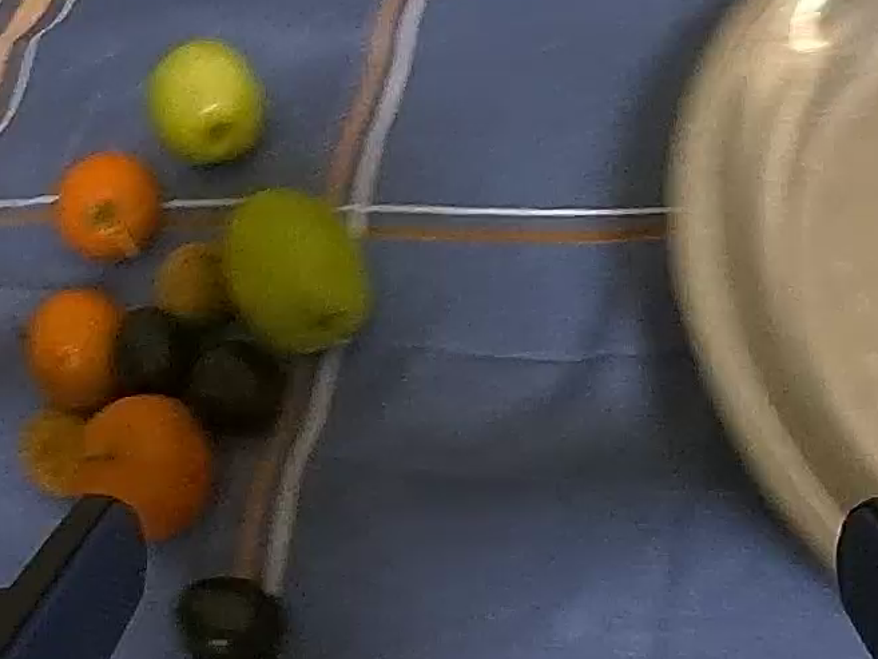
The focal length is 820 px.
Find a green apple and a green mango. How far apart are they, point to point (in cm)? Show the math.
Green apple: at (206, 99), depth: about 24.8 cm
Green mango: at (297, 270), depth: about 20.5 cm
Gap across the image: about 6.9 cm
Depth gap = 24.8 - 20.5 = 4.3 cm
Distance = sqrt(gap across the image^2 + depth gap^2) = sqrt(6.9^2 + 4.3^2) = 8.1 cm
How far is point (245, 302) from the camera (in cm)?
21.0
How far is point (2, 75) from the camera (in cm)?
34.5
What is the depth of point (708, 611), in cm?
16.7
